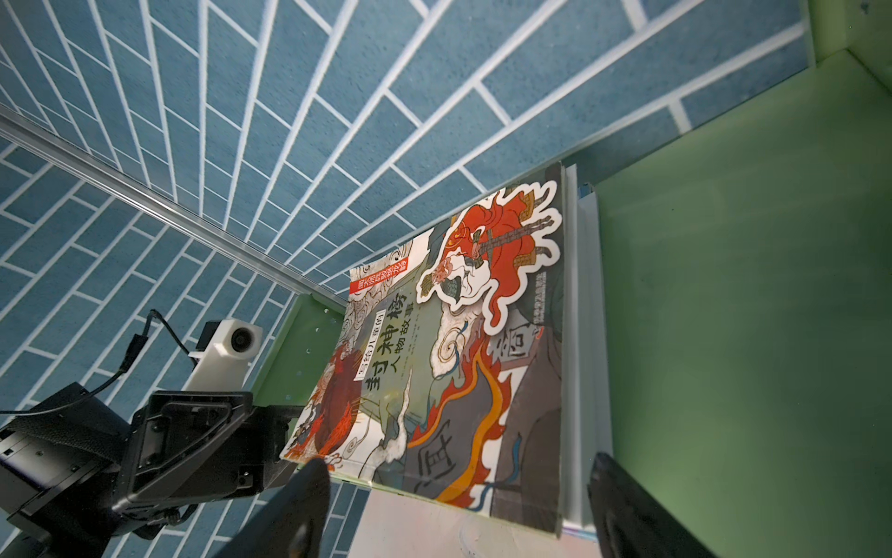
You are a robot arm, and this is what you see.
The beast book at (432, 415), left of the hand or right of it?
left

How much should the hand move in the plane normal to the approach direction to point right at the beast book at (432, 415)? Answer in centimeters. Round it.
1 to the left and 4 down

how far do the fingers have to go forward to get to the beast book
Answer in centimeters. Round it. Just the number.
6

